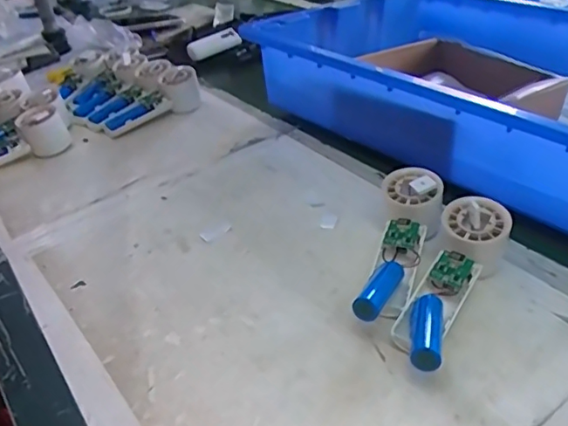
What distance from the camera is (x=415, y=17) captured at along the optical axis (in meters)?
0.955

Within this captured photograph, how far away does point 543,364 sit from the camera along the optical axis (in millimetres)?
407

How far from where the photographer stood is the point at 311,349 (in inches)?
17.33

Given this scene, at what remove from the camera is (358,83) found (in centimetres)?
63.6

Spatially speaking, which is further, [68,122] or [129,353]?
[68,122]

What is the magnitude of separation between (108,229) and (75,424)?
0.246 metres

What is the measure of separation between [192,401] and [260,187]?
283 mm

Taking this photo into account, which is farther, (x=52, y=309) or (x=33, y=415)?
(x=52, y=309)

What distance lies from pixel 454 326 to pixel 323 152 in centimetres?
32.2

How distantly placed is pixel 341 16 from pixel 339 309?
548 mm

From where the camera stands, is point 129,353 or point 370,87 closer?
point 129,353

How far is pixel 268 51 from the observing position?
2.384ft

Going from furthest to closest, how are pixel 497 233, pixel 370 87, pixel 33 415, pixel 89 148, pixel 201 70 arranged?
pixel 201 70
pixel 89 148
pixel 370 87
pixel 497 233
pixel 33 415

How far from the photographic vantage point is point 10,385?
44.1 cm

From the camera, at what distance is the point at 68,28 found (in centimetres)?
107.2

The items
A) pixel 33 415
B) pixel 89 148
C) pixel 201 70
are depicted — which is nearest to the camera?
pixel 33 415

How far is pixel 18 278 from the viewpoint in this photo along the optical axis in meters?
0.542

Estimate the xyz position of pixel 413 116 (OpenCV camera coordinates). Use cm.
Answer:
(14.0, -10.5, 58.7)

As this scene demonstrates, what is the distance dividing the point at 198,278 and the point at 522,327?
28.9 centimetres

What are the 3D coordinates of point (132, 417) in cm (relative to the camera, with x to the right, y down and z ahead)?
(-11.4, 15.3, 40.4)

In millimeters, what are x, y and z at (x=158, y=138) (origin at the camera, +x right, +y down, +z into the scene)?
(-181, -108, 780)

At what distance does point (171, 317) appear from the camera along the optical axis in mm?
481

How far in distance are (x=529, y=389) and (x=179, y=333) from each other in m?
0.278
